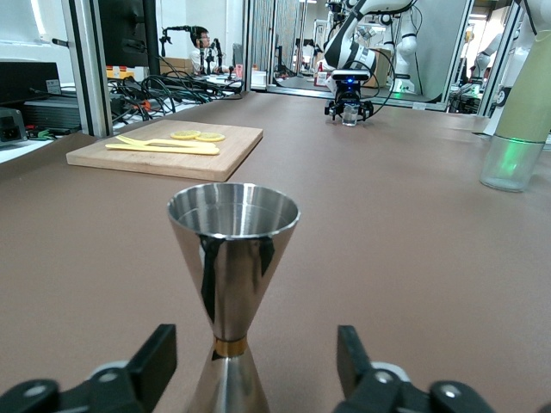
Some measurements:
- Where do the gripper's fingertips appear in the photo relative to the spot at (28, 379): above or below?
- above
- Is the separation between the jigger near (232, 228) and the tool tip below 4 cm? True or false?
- false
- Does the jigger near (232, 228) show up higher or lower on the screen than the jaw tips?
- higher
